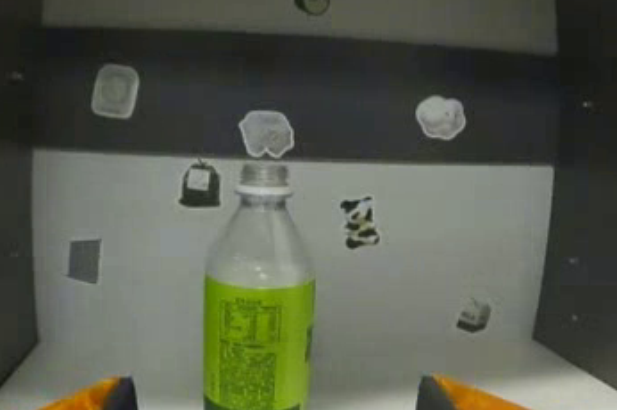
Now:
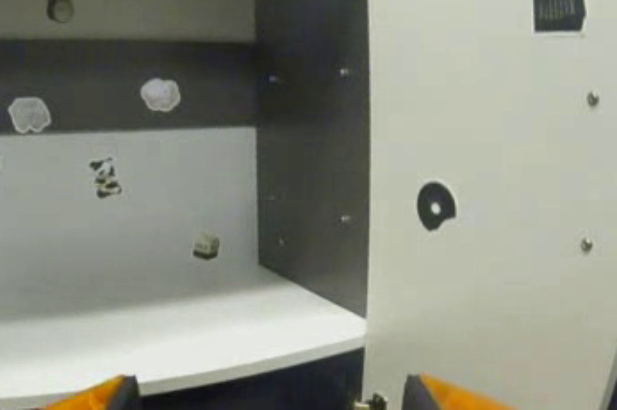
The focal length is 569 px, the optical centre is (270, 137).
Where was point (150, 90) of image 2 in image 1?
[428, 110]
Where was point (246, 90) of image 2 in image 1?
[548, 117]
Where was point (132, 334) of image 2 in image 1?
out of view
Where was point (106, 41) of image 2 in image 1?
[368, 43]
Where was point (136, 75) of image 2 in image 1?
[408, 90]
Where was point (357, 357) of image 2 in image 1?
out of view
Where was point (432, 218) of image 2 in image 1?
out of view
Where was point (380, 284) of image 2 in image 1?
out of view
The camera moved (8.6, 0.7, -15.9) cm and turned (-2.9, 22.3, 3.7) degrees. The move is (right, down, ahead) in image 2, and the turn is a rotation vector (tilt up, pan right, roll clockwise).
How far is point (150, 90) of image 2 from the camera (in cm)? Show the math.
Same point in image 1: (428, 110)
Lens distortion: too large to triangulate
Estimated depth ≈ 67.1 cm
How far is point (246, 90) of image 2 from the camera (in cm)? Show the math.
Same point in image 1: (548, 117)
Lens distortion: too large to triangulate
Estimated depth ≈ 73.1 cm
